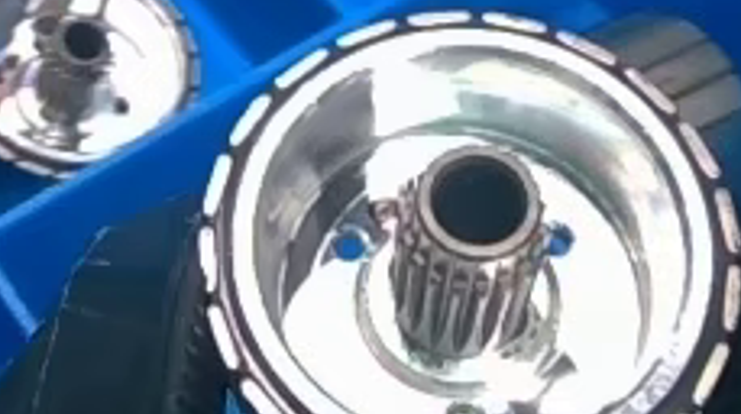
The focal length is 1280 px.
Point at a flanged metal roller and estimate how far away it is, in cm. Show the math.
Position in the image: (470, 237)
Endpoints: (235, 378), (722, 183)
Span in pixels = √((722 - 235)² + (378 - 183)²) = 525 px
Actual span ≈ 3.5 cm
Distance from the camera = focal length · actual span / span in pixels = 1280 · 3.5 / 525 = 8.5 cm
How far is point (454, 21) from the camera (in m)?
0.094
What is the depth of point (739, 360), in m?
0.084
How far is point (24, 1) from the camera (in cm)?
19.2
